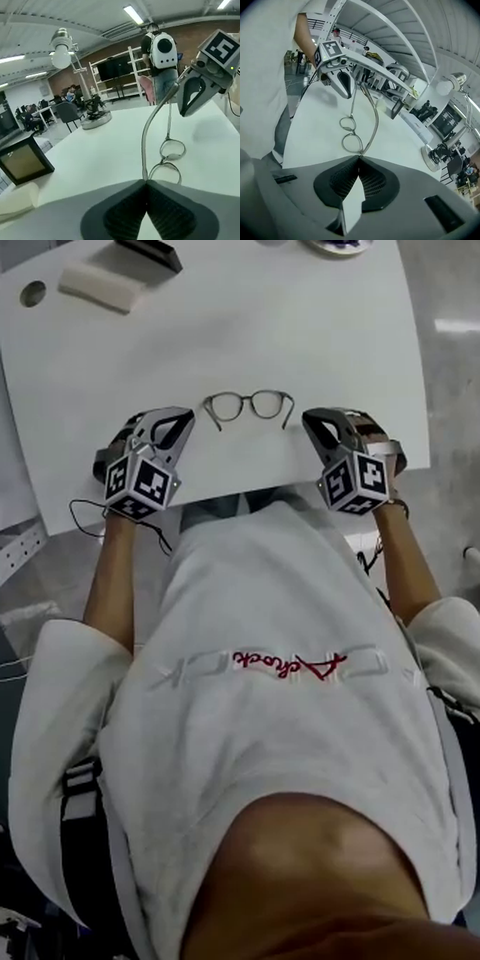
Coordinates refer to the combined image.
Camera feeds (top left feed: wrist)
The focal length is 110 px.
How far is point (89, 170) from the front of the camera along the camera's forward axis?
247 millimetres

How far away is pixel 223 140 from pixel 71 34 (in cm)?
437.8

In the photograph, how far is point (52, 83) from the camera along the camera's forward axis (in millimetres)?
5618

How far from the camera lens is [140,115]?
461 millimetres

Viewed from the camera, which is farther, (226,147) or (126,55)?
(126,55)

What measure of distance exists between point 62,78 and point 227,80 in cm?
625.6

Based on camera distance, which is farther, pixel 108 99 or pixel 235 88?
pixel 108 99

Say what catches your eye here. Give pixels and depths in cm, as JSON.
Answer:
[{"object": "lenses", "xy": [168, 156], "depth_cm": 20.6}]

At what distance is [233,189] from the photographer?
0.304ft

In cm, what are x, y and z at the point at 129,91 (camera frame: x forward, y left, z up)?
(452.5, -34.5, 116.4)

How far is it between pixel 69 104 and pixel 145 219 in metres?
2.305

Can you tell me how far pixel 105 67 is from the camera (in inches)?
174.92

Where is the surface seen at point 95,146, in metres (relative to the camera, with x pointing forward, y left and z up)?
(0.342, 0.076, -0.079)

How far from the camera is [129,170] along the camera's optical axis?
0.210m

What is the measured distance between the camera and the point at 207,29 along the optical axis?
2701mm

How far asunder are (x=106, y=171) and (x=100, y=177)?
1.9 centimetres

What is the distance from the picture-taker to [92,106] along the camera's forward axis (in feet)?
1.683

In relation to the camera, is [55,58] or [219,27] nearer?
[55,58]
